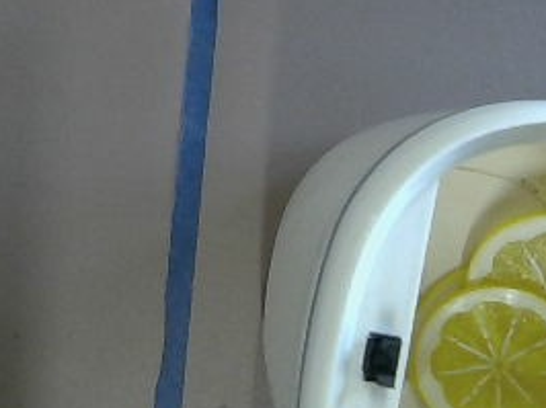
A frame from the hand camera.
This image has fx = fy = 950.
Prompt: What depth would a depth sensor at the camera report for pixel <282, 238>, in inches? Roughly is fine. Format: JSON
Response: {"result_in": 13}

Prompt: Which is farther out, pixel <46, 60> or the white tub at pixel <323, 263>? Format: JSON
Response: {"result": "pixel <46, 60>"}

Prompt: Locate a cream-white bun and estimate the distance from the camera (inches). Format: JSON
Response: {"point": null, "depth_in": null}

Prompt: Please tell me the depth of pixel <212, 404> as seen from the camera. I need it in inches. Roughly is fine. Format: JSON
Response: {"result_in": 14}

